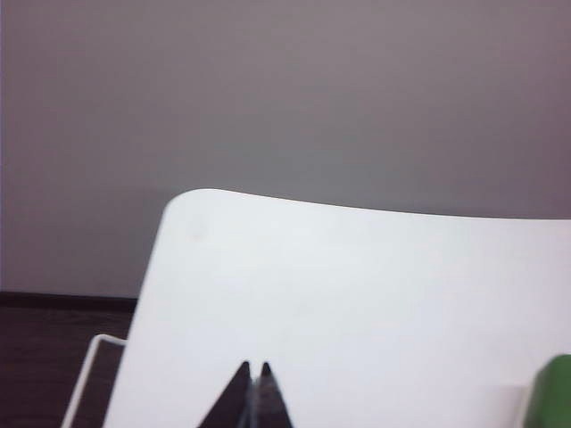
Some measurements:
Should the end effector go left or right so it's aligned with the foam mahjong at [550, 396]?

right

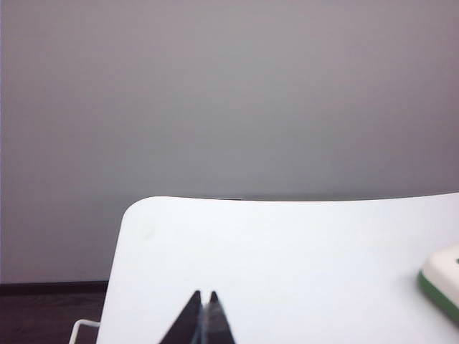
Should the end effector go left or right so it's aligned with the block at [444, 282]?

right

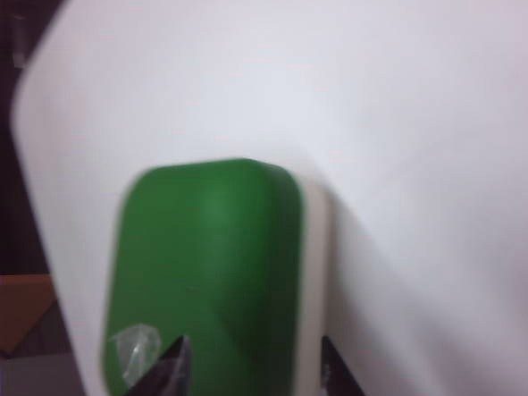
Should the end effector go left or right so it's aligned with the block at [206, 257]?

left

